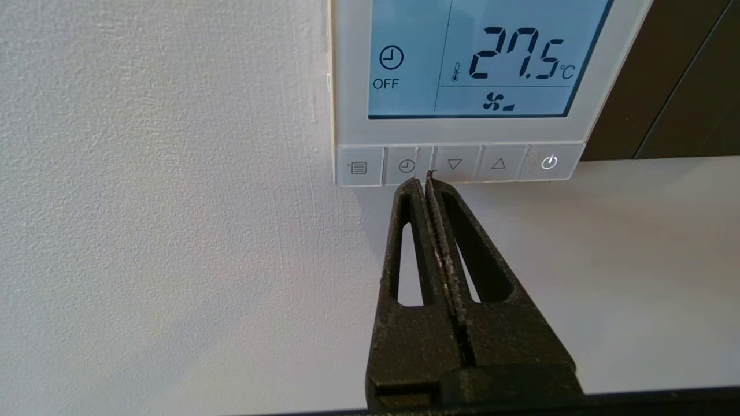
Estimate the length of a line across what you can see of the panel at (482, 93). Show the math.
Actual size ≈ 8.8 cm
Edges: (333, 93), (609, 93)
Size in the image = 609 - 333 = 276 px
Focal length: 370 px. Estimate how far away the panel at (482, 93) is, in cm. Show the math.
Distance = focal length · actual size / size in the image = 370 · 8.8 / 276 = 11.8 cm
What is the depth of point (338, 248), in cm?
17.0
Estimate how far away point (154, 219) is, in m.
0.147
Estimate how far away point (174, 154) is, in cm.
13.2
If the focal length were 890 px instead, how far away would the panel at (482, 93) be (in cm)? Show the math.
Distance = focal length · actual size / size in the image = 890 · 8.8 / 276 = 28.4 cm
